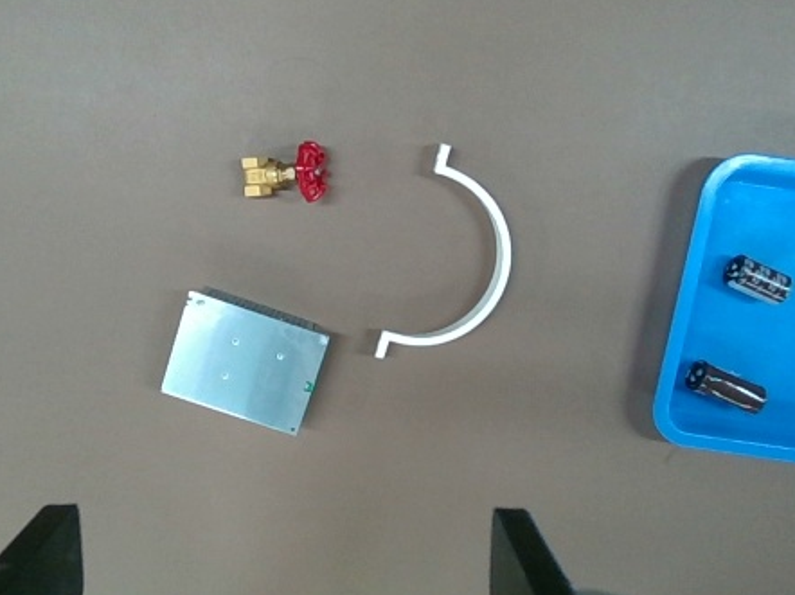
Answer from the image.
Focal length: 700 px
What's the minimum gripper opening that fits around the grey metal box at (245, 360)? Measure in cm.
Close to 12.9 cm.
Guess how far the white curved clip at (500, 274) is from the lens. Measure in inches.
About 24.1 in.
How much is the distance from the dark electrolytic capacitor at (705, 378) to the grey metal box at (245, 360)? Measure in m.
Best guess: 0.413 m.
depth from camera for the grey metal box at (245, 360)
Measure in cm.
Around 62.0 cm.
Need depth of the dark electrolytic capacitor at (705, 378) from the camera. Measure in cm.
I'd estimate 62.1 cm.
